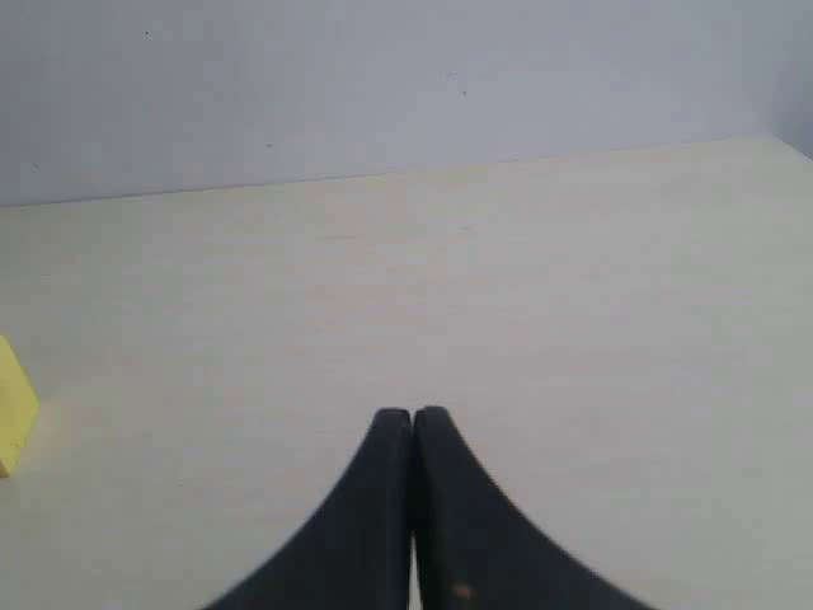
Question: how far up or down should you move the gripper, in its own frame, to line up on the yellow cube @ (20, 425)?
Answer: The gripper should go 5.7 in down.

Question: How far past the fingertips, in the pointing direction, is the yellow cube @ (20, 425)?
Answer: 9.3 in forward.

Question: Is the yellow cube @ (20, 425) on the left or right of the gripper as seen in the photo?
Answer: I'd say left.

